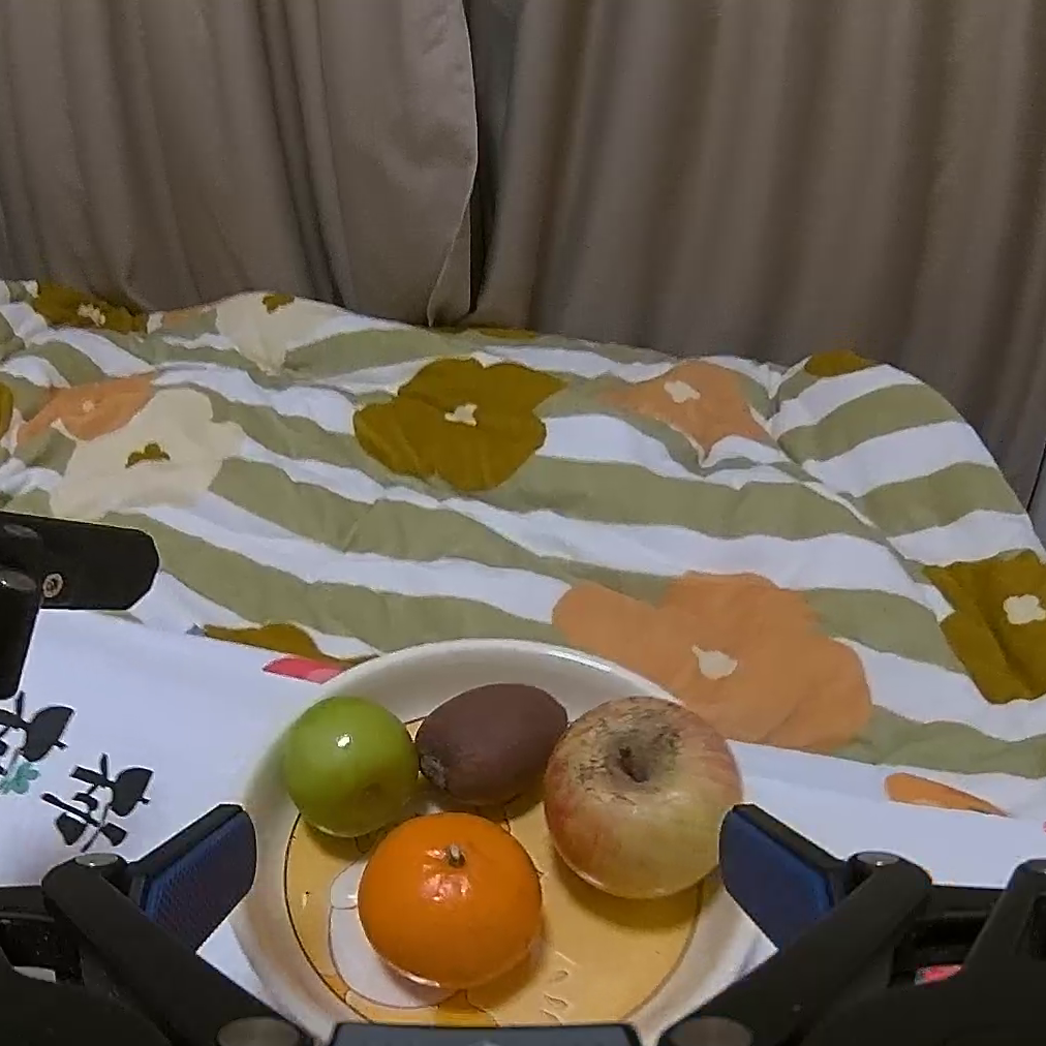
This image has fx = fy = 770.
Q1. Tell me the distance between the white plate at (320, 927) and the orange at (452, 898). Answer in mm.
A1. 67 millimetres.

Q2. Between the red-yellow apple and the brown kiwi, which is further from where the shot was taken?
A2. The brown kiwi.

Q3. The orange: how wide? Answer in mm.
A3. 60 millimetres.

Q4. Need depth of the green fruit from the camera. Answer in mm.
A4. 272 millimetres.

